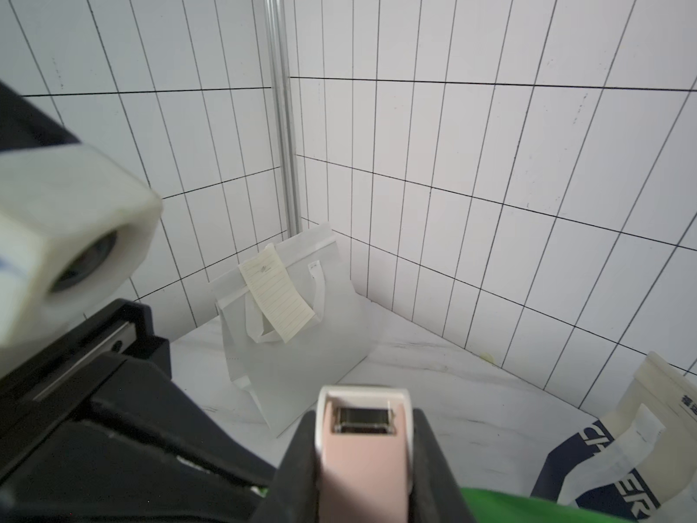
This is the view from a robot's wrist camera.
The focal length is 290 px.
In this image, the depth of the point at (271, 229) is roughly 31.9 inches.
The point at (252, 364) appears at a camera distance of 16.9 inches.
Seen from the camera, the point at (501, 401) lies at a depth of 19.6 inches.
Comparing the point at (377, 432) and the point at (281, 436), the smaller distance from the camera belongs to the point at (377, 432).
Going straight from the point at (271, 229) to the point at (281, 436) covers 19.4 inches.
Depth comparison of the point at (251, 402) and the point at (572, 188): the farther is the point at (251, 402).
